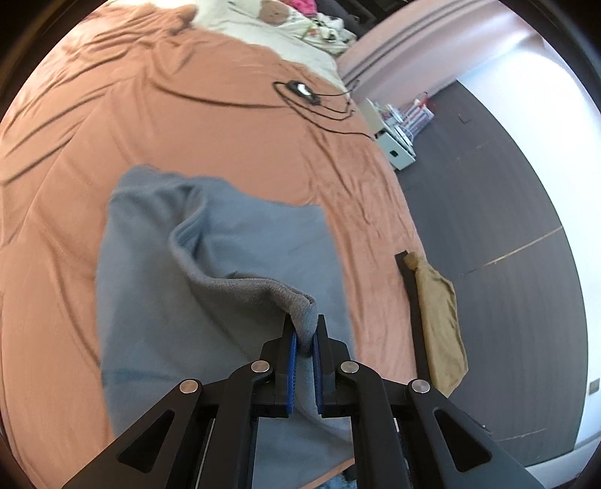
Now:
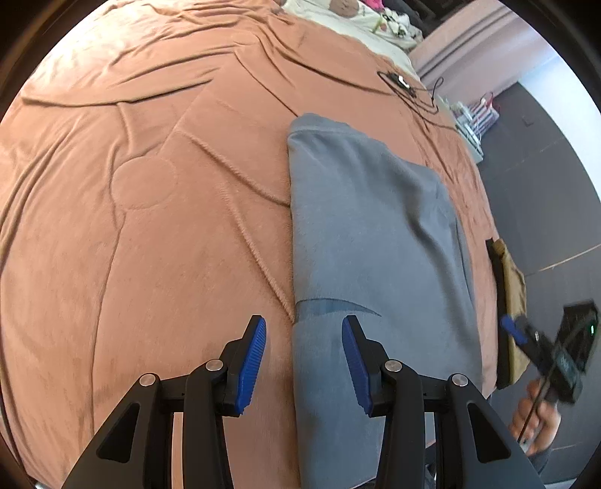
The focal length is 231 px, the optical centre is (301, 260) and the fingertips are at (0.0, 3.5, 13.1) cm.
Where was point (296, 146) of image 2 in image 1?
[110, 212]
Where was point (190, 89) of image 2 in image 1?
[52, 155]
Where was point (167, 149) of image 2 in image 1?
[21, 237]
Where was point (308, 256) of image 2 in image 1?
[101, 332]
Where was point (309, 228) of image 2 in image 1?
[103, 305]
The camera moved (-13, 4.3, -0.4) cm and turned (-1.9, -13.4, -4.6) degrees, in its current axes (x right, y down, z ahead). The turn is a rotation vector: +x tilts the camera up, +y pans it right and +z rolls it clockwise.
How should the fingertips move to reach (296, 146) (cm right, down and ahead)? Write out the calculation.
In image 1: (110, 212)
Lens distortion: too large to triangulate
Depth ≈ 19.7 cm
Right of the camera ≈ -0.5 cm
Down from the camera ≈ -10.6 cm
Offset = (right, down, depth) - fingertips = (-0.5, -10.6, 19.7) - (0.0, 3.5, 13.1) = (-0.5, -14.1, 6.6) cm
Is that point where the fingertips would close? no
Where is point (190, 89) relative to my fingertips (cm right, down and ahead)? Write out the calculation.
In image 1: (52, 155)
Lens distortion: too large to triangulate
Depth ≈ 18.4 cm
Right of the camera ≈ -12.5 cm
Down from the camera ≈ -19.3 cm
Offset = (right, down, depth) - fingertips = (-12.5, -19.3, 18.4) - (0.0, 3.5, 13.1) = (-12.5, -22.8, 5.3) cm
Is that point where the fingertips would close? no
